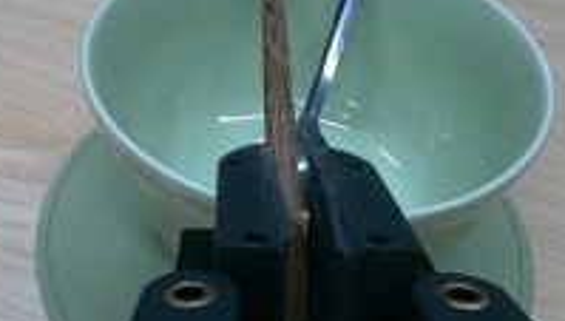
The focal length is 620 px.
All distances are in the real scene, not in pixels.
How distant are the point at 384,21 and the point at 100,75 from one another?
0.329ft

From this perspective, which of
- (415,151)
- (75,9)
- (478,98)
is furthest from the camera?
(75,9)

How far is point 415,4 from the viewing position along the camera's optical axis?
0.667 feet

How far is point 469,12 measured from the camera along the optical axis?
19.1 centimetres

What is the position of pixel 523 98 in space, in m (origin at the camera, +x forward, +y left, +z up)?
(0.165, -0.062, 0.016)

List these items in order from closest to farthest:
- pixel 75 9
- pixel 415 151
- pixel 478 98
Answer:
pixel 478 98 < pixel 415 151 < pixel 75 9

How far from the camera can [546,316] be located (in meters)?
0.192

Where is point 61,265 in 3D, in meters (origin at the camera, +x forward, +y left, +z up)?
(0.185, 0.068, -0.032)

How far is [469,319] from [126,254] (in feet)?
0.459

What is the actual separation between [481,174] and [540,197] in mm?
67

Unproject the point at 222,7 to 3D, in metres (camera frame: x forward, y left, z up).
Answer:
(0.205, 0.020, 0.051)

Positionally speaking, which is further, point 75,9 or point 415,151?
point 75,9

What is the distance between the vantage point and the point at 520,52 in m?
0.172

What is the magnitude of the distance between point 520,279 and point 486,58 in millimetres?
69

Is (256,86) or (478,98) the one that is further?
(256,86)

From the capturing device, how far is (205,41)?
0.672ft

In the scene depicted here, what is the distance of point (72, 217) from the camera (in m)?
0.198

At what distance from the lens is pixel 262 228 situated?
8.1 centimetres

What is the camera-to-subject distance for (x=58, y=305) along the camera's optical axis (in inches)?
6.89

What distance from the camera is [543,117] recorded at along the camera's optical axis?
0.489ft

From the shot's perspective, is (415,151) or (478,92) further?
(415,151)

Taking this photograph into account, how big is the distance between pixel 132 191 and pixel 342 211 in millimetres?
79

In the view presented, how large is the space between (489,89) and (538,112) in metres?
0.031
